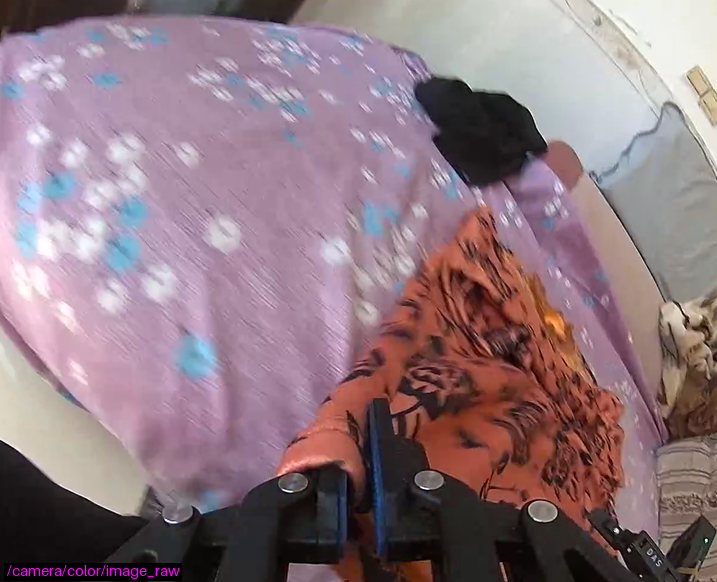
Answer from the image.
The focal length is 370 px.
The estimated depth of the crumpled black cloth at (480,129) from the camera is 62 centimeters.
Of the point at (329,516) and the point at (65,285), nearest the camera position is the point at (329,516).
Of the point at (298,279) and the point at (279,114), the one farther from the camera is the point at (279,114).
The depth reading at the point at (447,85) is 60 centimeters.
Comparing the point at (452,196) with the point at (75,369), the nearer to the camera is the point at (75,369).
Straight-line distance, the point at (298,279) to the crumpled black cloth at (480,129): 56 centimeters.
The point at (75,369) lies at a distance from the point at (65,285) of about 5 centimeters.
